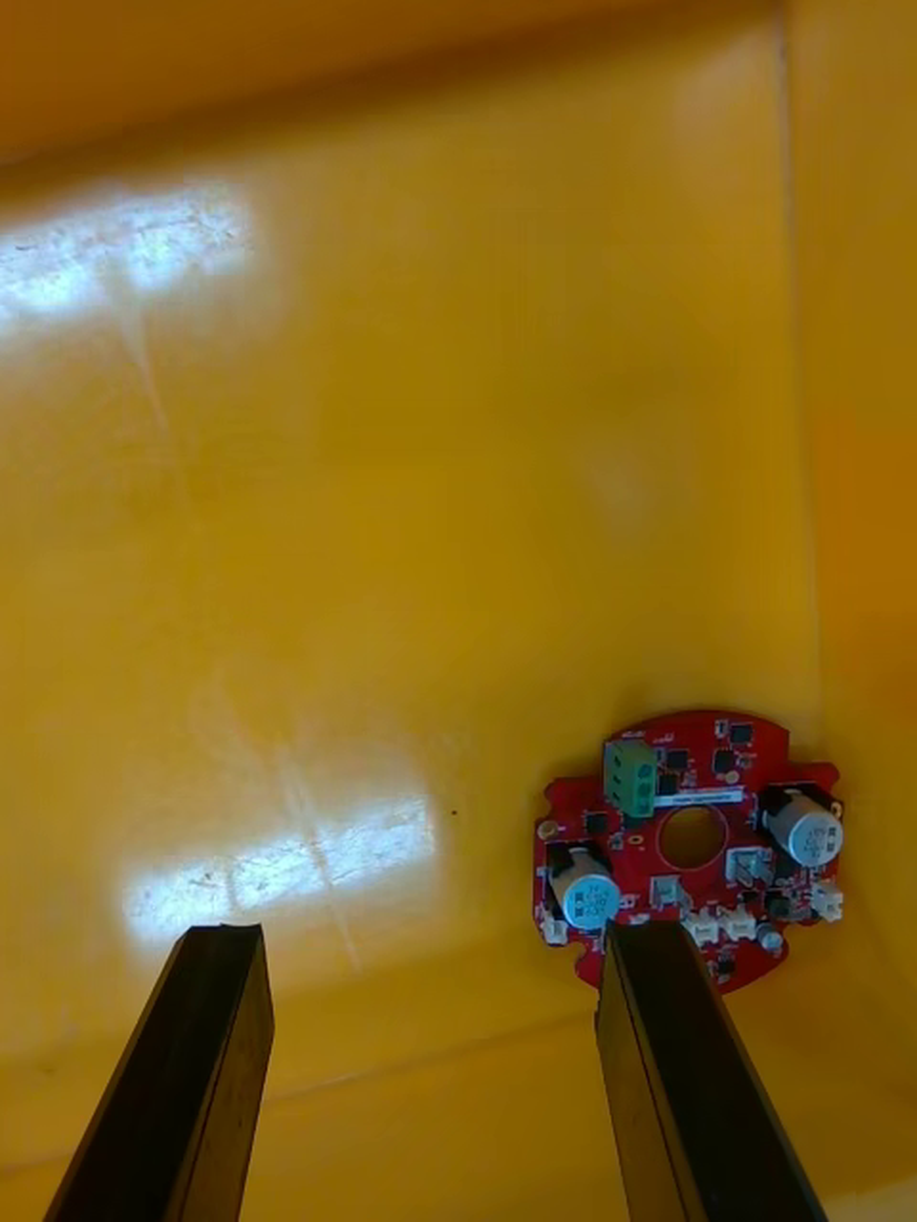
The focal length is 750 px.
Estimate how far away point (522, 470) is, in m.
0.180
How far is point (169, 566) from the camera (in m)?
0.177
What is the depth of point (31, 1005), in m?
0.213
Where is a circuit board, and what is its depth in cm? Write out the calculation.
Position in the image: (725, 829)
Opposite edges: (535, 847), (837, 854)
Apparent span = sqrt((837 - 535)**2 + (854 - 847)**2) = 302 px
True span ~ 8.2 cm
Distance from the camera = focal length * true span / apparent span = 750 * 8.2 / 302 = 20.4 cm
